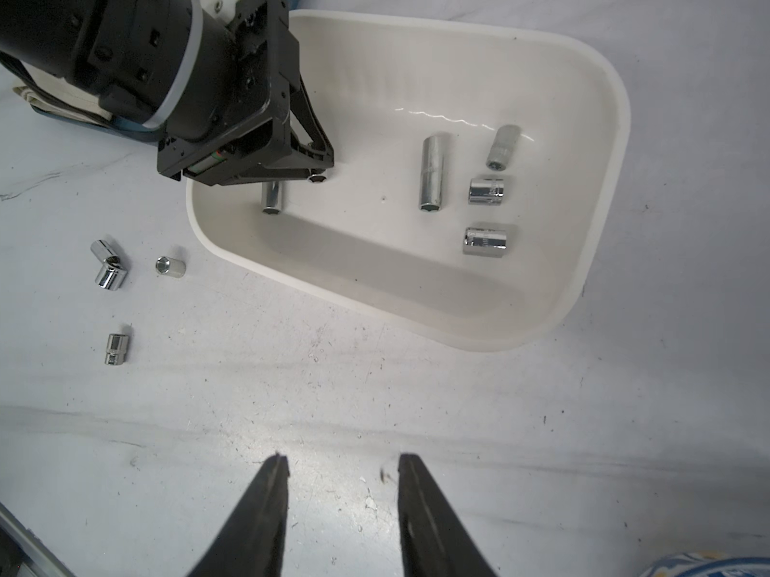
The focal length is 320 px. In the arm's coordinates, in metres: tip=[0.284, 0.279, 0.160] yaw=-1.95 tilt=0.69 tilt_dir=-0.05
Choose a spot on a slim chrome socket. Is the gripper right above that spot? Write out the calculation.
Slim chrome socket: pixel (433, 145)
Going straight down, the gripper lands at: (398, 401)
Error right in the picture ~ 0.031 m
Error up in the picture ~ 0.173 m
Picture right, in the arm's axes = (cos(yaw), sin(yaw)) = (cos(-1.95), sin(-1.95)) = (-0.370, -0.929)
Picture up, in the arm's axes = (-sin(yaw), cos(yaw)) = (0.929, -0.370)
Move = error right * picture right + error up * picture up = 0.031 * (-0.370, -0.929) + 0.173 * (0.929, -0.370) = (0.149, -0.093) m
Goal = tip + move = (0.284, 0.279) + (0.149, -0.093) = (0.433, 0.186) m
Distance to move = sqrt(0.149**2 + (-0.093)**2) = 0.176 m
Lined up (within 0.02 m)? 0.176 >= 0.02, so no
